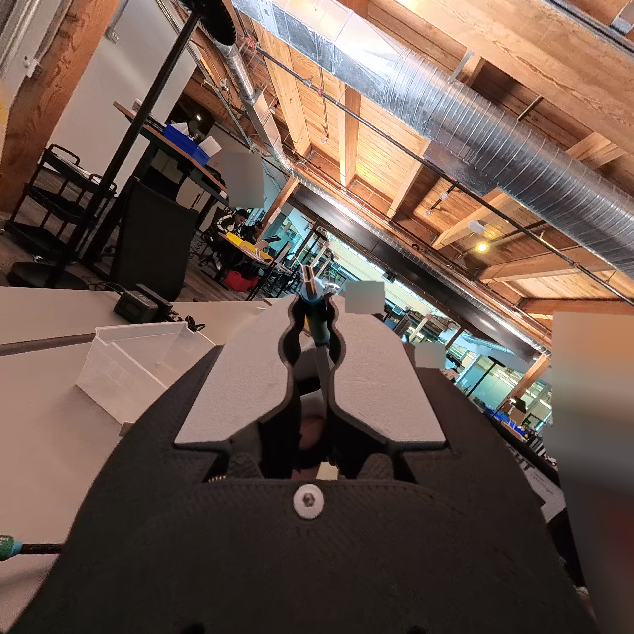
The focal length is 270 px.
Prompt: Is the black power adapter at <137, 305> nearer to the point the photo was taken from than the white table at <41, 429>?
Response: no

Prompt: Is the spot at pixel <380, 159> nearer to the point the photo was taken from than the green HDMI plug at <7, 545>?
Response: no

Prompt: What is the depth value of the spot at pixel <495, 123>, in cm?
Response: About 194.4 cm.

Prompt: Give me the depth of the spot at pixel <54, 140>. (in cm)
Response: Estimated at 361.3 cm.

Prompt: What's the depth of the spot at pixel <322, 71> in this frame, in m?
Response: The depth is 3.712 m.

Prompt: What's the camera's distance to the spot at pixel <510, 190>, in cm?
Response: Its depth is about 222.2 cm.

